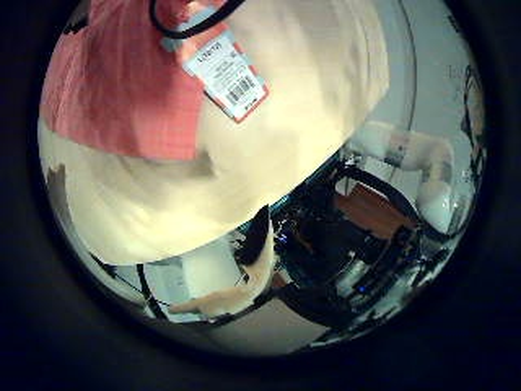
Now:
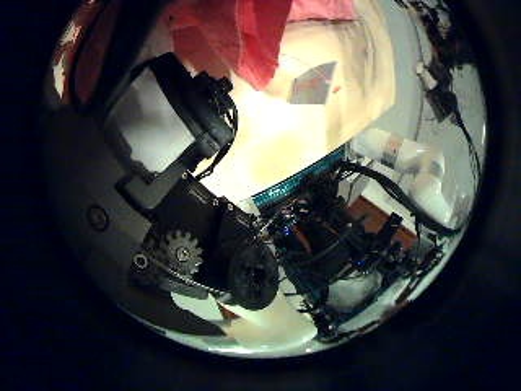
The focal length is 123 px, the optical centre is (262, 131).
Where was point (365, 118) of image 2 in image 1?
[364, 111]
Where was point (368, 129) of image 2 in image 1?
[367, 124]
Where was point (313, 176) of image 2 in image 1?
[305, 186]
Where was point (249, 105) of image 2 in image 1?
hidden
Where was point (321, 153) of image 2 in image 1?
[312, 168]
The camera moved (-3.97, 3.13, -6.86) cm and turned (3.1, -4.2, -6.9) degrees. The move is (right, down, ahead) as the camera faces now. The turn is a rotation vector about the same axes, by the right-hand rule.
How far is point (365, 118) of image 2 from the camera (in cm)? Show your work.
In image 1: (364, 111)
Lens distortion: too large to triangulate
Estimated depth ≈ 28.6 cm
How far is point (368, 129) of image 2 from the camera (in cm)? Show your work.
In image 1: (367, 124)
Lens distortion: too large to triangulate
Estimated depth ≈ 30.4 cm
